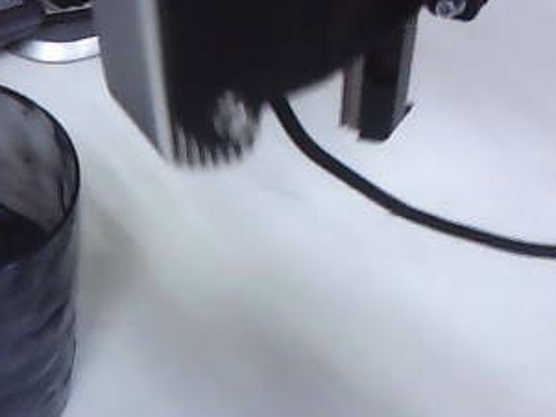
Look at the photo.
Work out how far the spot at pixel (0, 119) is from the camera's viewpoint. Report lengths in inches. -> The camera is 9.0in from the spot at pixel (0, 119).
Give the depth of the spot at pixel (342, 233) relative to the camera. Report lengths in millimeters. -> It's about 347mm away.
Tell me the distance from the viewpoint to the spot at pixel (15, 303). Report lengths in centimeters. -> Maybe 19.6cm.
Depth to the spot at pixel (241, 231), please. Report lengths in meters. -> Its depth is about 0.337m.
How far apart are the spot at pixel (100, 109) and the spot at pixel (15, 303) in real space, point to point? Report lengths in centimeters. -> Close to 18.9cm.
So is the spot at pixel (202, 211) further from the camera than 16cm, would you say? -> Yes
